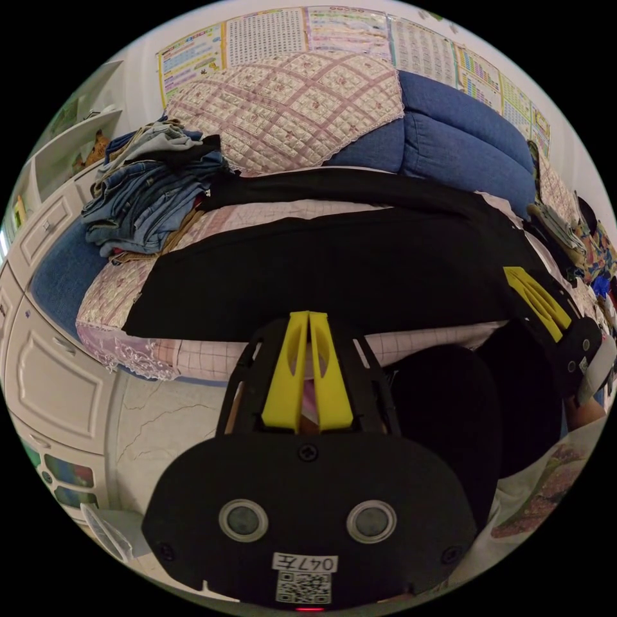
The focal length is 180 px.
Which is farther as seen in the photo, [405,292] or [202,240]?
[202,240]

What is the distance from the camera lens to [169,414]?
853 millimetres

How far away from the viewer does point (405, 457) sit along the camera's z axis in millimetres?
43

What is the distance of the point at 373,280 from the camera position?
30.2 cm

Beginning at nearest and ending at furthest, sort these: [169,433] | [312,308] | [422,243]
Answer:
[312,308]
[422,243]
[169,433]

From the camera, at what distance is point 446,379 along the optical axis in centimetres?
20.3

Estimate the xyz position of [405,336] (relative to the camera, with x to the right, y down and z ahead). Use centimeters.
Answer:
(14.3, 3.4, 25.5)

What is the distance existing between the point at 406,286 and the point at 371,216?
242 millimetres

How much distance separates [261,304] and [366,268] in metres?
0.20

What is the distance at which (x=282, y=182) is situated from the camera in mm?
583

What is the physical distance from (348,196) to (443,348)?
50.9cm

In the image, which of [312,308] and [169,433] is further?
[169,433]

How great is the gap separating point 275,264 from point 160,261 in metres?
0.35

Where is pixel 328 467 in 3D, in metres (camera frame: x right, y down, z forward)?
(0.005, 0.047, 0.043)

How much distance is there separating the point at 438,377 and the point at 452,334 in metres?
0.10

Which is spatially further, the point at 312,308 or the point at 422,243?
the point at 422,243

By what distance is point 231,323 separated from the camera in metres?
0.28

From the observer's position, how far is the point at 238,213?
19.26 inches

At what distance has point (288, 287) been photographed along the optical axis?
0.30 meters

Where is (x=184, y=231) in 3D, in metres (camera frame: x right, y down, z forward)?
(-0.445, -0.289, 0.496)

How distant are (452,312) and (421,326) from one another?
80 millimetres

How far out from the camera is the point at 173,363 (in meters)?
0.26

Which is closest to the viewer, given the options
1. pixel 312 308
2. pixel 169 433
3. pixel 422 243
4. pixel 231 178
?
pixel 312 308
